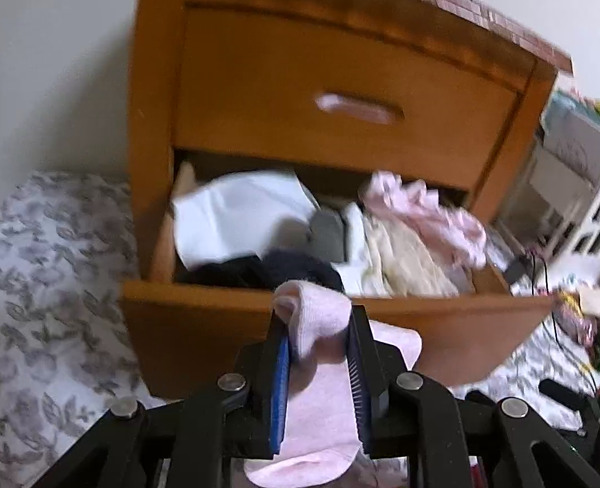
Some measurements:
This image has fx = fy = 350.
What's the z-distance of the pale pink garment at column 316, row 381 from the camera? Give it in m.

0.126 meters

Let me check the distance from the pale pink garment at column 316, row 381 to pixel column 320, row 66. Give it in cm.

28.5 centimeters

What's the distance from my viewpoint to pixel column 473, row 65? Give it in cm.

30.7 centimeters

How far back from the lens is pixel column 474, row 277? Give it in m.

0.389 meters

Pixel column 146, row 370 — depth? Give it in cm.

25.1 centimeters

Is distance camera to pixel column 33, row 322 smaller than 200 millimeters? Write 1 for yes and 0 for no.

0

